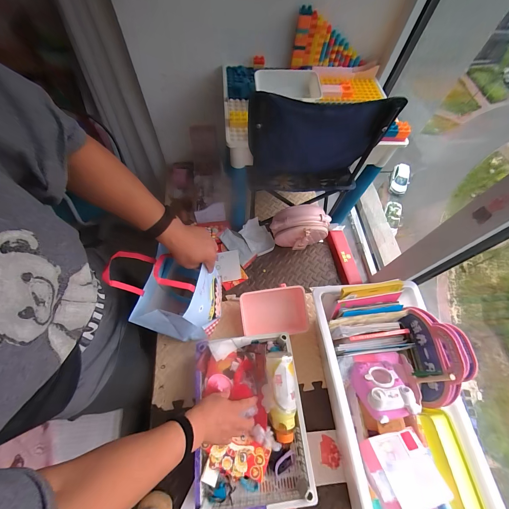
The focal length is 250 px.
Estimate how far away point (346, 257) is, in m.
0.860
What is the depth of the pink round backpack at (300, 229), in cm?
83.7
